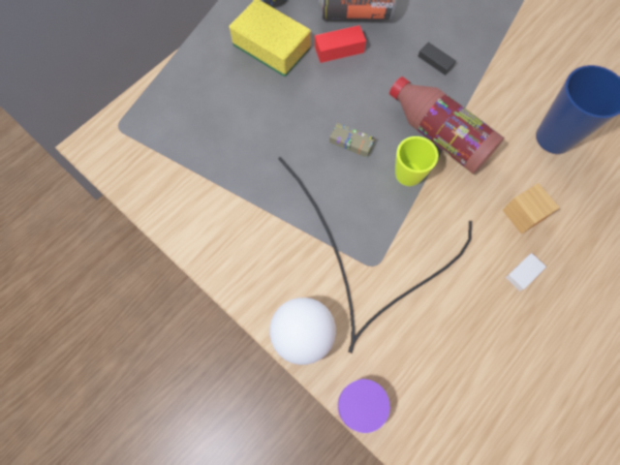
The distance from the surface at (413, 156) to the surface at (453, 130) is 0.062 metres.
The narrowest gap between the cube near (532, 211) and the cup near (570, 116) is 0.073 metres.
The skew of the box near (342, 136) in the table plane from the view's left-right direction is 25 degrees.
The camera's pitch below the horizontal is 70 degrees.
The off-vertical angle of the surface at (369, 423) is 90 degrees.
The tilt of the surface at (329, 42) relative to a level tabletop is 0 degrees.
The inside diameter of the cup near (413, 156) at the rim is 0.046 metres.
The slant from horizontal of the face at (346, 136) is 0 degrees.
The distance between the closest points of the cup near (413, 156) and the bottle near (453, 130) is 0.023 metres.
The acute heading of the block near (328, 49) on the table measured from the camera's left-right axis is 16 degrees.
